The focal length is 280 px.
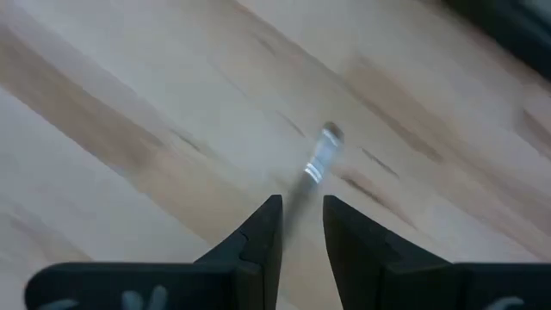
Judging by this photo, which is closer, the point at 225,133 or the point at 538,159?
the point at 225,133

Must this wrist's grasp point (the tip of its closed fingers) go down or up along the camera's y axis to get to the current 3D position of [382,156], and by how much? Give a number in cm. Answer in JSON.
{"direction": "up", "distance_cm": 1.9}

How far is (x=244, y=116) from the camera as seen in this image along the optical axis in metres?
0.17

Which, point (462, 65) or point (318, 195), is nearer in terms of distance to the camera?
point (318, 195)

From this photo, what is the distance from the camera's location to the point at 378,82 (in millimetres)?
185

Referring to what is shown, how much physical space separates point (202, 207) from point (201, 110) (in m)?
0.06

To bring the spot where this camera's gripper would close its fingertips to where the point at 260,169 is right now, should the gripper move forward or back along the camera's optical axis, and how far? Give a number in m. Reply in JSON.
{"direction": "forward", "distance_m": 0.059}

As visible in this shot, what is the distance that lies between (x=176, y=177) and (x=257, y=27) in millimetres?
108

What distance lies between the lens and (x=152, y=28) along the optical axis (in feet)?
0.57

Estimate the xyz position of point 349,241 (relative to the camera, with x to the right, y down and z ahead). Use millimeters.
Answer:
(20, 23, 77)

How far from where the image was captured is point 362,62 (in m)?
0.18

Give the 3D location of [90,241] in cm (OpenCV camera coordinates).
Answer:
(-10.2, 4.7, 15.2)

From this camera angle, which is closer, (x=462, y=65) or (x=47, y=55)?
(x=47, y=55)

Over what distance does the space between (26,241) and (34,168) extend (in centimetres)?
3.9

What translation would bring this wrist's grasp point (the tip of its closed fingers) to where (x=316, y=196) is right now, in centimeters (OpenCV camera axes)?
(1.4, 0.6, 6.0)

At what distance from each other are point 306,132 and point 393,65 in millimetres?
76

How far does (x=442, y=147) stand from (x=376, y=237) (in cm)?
14.3

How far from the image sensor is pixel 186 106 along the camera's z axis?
0.552 ft

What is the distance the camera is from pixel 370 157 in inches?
6.95

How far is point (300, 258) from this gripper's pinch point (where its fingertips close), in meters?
0.07

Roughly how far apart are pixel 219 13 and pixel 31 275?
18.4cm

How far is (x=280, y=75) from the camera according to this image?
17.8 centimetres

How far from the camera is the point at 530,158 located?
0.19 meters

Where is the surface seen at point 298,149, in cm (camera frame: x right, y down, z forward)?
(1.3, -0.4, 17.2)

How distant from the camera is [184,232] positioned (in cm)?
15.8
